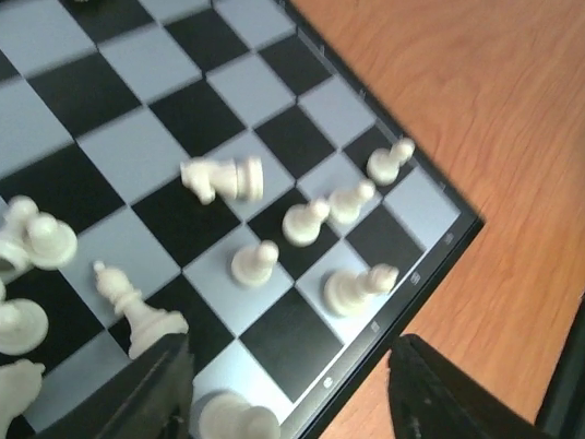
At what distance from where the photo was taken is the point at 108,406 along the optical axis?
6.4 centimetres

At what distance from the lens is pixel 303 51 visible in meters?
0.219

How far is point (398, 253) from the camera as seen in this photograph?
19.7 cm

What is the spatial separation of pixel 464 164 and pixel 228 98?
0.494 feet

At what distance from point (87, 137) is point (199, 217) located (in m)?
0.052

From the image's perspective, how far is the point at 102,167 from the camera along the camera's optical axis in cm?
15.8

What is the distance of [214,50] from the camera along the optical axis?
0.646ft

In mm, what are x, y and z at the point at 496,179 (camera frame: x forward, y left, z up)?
(265, -126, 25)

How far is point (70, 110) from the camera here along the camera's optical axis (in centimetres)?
16.1

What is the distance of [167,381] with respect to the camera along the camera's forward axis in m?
0.086

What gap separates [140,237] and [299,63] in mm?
120

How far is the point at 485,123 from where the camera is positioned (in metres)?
0.279

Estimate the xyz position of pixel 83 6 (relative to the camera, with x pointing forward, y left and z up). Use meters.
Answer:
(0.179, 0.090, 0.092)

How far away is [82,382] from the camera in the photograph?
0.438ft

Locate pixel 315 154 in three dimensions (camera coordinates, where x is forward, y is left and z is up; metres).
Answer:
(0.198, -0.011, 0.030)

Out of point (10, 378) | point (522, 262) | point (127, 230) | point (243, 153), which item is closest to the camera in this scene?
point (10, 378)

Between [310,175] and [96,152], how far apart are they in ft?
0.293

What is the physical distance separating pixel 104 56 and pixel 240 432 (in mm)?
153

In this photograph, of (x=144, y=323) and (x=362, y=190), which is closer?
(x=144, y=323)

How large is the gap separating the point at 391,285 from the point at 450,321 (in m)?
0.083

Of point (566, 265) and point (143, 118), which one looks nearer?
point (143, 118)

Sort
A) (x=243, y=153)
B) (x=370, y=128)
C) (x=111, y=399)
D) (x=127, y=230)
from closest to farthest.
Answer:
(x=111, y=399)
(x=127, y=230)
(x=243, y=153)
(x=370, y=128)

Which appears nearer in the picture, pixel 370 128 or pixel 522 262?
pixel 370 128
